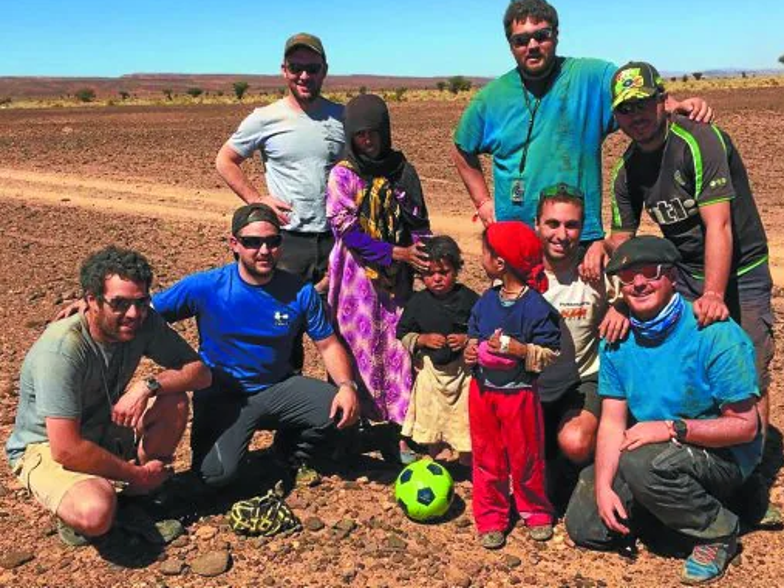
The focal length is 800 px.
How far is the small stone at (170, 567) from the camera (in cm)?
444.9
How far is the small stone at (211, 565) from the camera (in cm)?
448.8
